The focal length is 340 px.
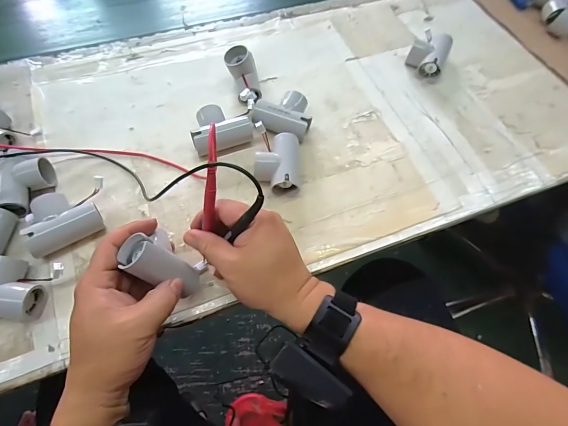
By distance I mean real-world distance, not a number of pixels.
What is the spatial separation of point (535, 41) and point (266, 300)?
24.86 inches

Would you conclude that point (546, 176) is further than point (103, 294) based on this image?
Yes

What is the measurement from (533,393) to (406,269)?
0.34 metres

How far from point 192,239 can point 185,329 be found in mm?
810

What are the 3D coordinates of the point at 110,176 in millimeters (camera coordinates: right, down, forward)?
(-213, -45, 400)

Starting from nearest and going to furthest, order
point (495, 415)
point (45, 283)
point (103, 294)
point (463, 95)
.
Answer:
point (495, 415) < point (103, 294) < point (45, 283) < point (463, 95)

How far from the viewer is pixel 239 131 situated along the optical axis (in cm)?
41.8

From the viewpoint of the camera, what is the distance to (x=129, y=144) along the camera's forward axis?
1.399 ft

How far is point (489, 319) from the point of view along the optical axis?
45.60 inches

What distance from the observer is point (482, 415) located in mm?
242

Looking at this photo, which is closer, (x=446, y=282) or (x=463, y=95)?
(x=463, y=95)

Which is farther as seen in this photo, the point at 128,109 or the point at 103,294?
the point at 128,109

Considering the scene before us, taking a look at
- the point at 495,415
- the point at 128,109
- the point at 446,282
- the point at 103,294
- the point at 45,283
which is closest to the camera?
the point at 495,415

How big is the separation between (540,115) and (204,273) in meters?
0.52

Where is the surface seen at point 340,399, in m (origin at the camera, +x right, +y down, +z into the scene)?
(0.046, 0.154, 0.282)

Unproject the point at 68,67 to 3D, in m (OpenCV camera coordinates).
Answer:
(-0.319, -0.215, 0.480)

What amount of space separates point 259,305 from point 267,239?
6.0 cm

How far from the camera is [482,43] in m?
0.56

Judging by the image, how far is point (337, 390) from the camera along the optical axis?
11.17 inches

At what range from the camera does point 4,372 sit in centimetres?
30.3

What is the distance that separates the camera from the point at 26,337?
317 millimetres

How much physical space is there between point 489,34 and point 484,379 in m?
0.56

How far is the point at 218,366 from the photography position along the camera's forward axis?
39.30 inches
